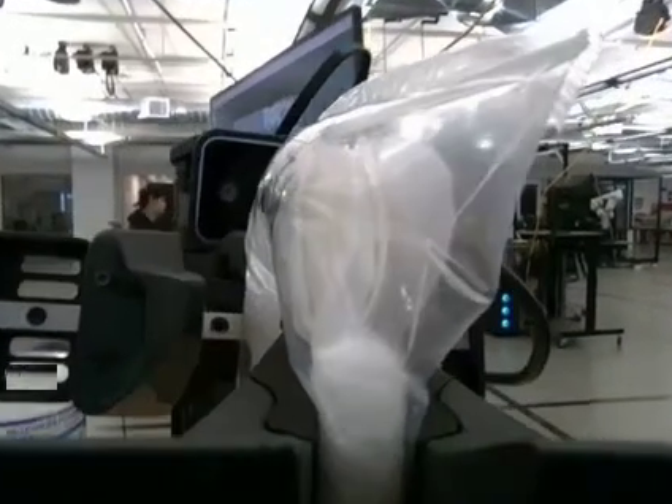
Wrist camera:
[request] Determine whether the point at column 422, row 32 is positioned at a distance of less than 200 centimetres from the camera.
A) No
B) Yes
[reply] A
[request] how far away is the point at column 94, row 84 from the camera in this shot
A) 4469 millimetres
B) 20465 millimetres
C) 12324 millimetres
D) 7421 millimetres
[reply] A
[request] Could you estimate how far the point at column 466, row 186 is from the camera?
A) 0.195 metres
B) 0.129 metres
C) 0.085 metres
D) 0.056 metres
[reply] C
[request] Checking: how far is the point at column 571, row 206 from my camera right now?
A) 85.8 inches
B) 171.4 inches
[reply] B
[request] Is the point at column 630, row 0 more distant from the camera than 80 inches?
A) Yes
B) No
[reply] A
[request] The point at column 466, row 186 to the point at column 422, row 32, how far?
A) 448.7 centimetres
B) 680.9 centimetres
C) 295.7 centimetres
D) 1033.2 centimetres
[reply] A
